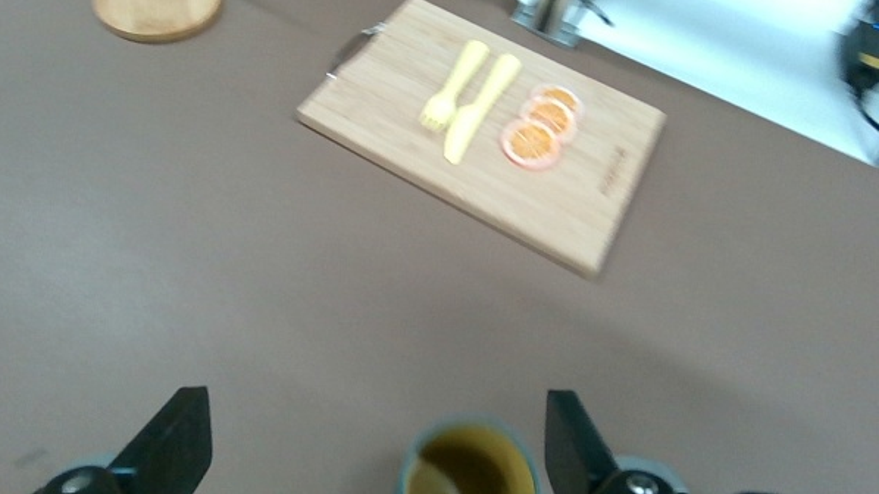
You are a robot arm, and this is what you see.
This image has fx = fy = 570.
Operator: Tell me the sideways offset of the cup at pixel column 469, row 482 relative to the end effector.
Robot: 4.7cm to the right
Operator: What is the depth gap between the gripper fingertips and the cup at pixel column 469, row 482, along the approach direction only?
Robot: 19.5cm
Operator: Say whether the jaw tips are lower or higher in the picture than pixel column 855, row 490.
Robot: higher
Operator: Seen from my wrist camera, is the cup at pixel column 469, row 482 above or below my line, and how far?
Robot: 13.6cm down
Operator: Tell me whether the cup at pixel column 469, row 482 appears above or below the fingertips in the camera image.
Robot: below
